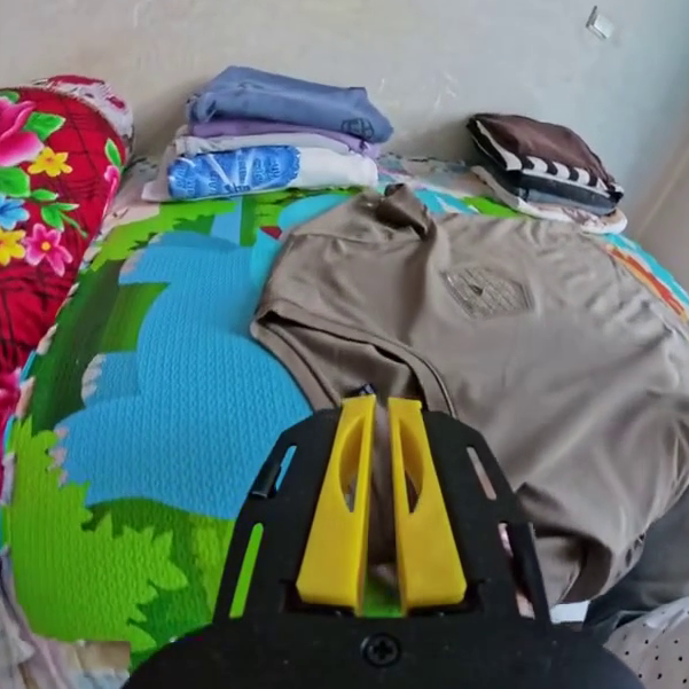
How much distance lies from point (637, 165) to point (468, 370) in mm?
1900

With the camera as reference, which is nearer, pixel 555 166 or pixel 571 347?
pixel 571 347

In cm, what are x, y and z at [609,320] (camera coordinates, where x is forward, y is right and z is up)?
(48.5, 49.9, 6.5)

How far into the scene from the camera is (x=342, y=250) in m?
0.501

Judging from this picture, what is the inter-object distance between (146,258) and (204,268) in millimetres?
110

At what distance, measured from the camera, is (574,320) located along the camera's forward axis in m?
0.462

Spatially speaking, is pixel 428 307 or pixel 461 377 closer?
pixel 461 377

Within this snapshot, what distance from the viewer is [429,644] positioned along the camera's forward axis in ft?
0.123

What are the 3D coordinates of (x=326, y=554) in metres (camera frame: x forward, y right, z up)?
(0.062, -0.005, -0.046)

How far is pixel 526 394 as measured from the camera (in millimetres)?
334

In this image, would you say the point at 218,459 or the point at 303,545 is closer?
the point at 303,545

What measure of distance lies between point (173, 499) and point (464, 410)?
11.24 inches

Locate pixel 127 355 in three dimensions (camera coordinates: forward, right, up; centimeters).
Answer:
(31.8, -24.0, -0.5)

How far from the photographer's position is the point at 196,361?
0.327 metres

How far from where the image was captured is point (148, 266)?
1.421 ft

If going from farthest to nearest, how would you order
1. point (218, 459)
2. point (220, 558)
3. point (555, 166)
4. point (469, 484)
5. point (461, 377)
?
1. point (555, 166)
2. point (461, 377)
3. point (218, 459)
4. point (220, 558)
5. point (469, 484)

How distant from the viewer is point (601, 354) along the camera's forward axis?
41.1 cm

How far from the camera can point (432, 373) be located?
334 mm

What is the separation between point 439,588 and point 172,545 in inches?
9.54

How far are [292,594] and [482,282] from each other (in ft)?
1.719

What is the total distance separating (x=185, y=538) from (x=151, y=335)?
0.229 metres

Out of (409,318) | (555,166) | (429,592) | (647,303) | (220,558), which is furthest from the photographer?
(555,166)

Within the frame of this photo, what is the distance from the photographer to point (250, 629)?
0.043 metres
